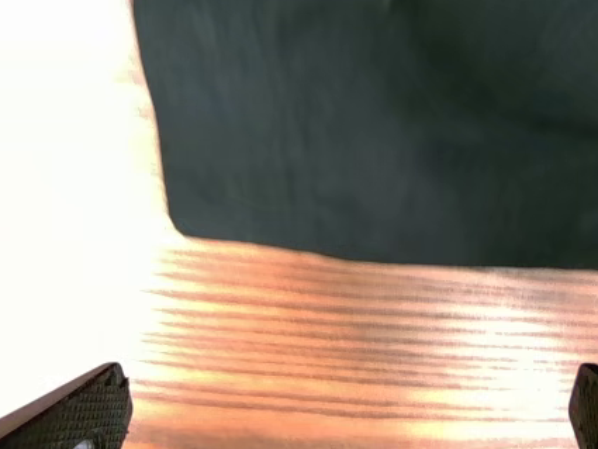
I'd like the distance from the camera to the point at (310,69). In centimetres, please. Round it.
18 centimetres.
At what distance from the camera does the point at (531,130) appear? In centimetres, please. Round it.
20 centimetres.
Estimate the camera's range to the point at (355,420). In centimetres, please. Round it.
25 centimetres.
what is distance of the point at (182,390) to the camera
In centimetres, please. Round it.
23 centimetres.
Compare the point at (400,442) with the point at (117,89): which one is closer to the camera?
The point at (117,89).
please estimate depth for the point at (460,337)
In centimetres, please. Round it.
23 centimetres.
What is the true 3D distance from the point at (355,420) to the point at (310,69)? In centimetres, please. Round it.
18 centimetres.
